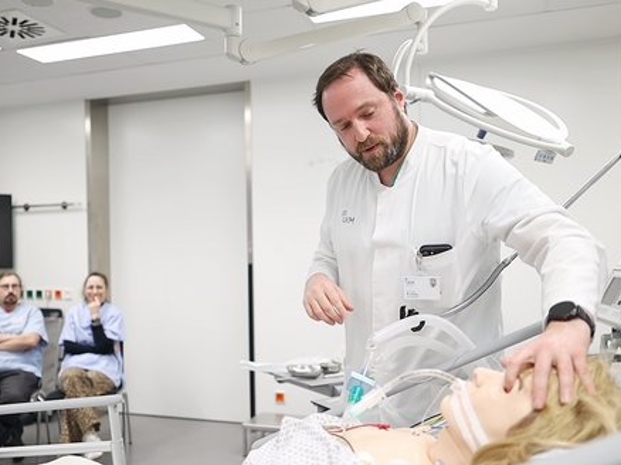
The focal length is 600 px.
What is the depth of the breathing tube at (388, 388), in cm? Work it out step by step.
Endpoints: (342, 416), (456, 376)
Actual span ≈ 26.1 cm
Span in the image = √((456 − 342)² + (416 − 376)²) = 121 px
Depth = focal length × actual span ÷ span in the image = 600 × 26.1 ÷ 121 = 129.4 cm
